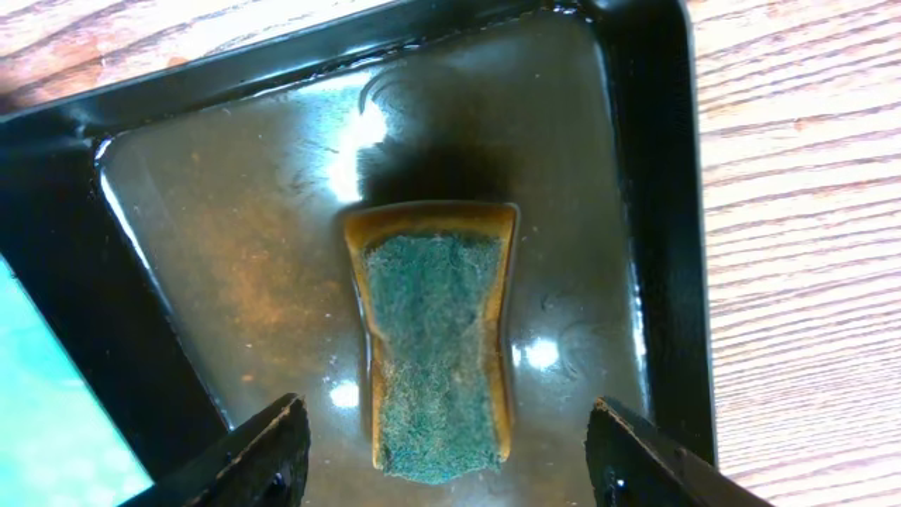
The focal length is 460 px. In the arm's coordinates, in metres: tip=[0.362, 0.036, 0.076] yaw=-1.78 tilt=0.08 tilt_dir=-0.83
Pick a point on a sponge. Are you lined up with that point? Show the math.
Sponge: pixel (430, 247)
Spot straight below the gripper: (439, 305)
Gap right in the image ≈ -0.002 m
Gap up in the image ≈ 0.020 m
Image right, in the arm's axes = (cos(yaw), sin(yaw)) = (cos(-1.78), sin(-1.78)) = (-0.208, -0.978)
Image up, in the arm's axes = (-sin(yaw), cos(yaw)) = (0.978, -0.208)
Move = gap right × image right + gap up × image up = -0.002 × (-0.208, -0.978) + 0.020 × (0.978, -0.208) = (0.020, -0.002) m
Goal = tip + move = (0.362, 0.036) + (0.020, -0.002) = (0.382, 0.034) m
Distance to move = √(0.020² + (-0.002)²) = 0.02010 m
Lined up (within 0.02 m)? 0.02010 ≥ 0.02, so no
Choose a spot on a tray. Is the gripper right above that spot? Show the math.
Tray: pixel (186, 175)
Spot straight below the gripper: (439, 305)
Gap right in the image ≈ -0.085 m
Gap up in the image ≈ 0.036 m
Image right, in the arm's axes = (cos(yaw), sin(yaw)) = (cos(-1.78), sin(-1.78)) = (-0.208, -0.978)
Image up, in the arm's axes = (-sin(yaw), cos(yaw)) = (0.978, -0.208)
Move = gap right × image right + gap up × image up = -0.085 × (-0.208, -0.978) + 0.036 × (0.978, -0.208) = (0.053, 0.076) m
Goal = tip + move = (0.362, 0.036) + (0.053, 0.076) = (0.415, 0.112) m
Distance to move = √(0.053² + 0.076²) = 0.093 m
Lined up (within 0.02 m)? 0.093 ≥ 0.02, so no
